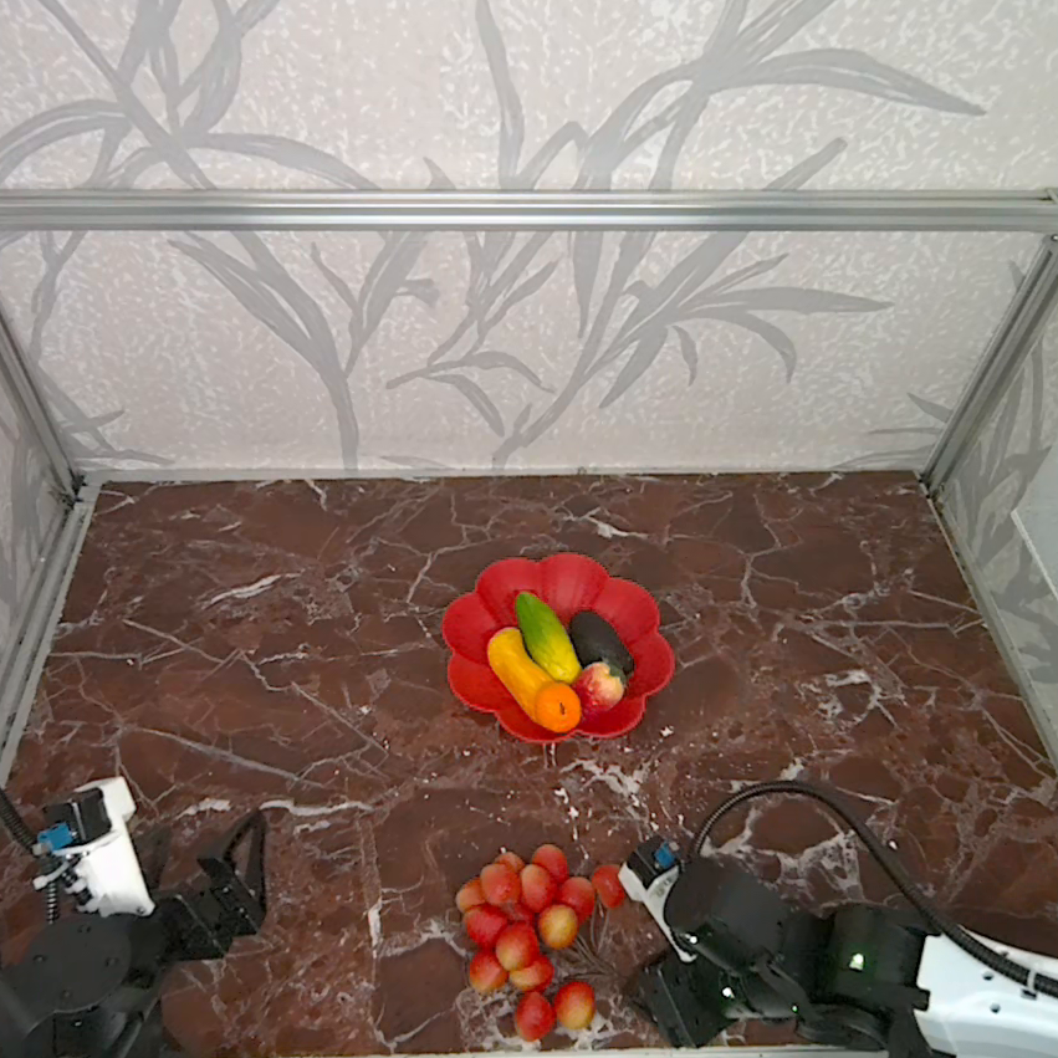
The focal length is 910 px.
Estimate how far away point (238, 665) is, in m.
1.053
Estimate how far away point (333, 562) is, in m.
1.150
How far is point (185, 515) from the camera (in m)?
1.205
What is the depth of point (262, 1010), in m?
0.819
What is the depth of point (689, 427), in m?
1.232
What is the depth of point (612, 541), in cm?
116.9
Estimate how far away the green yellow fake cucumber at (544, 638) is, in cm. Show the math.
Endpoints: (517, 594), (571, 681)
True size: about 11.7 cm
Size in the image = sqrt((571 - 517)^2 + (681 - 594)^2) = 102 px
Depth = focal length * true size / size in the image = 910 * 11.7 / 102 = 104.4 cm
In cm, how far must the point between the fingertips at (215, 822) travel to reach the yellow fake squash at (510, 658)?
39.6
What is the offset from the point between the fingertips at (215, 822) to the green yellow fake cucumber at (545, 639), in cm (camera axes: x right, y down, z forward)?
28.4, -11.4, 31.0
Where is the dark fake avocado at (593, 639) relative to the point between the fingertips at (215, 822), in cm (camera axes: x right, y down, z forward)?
33.8, -11.4, 30.9
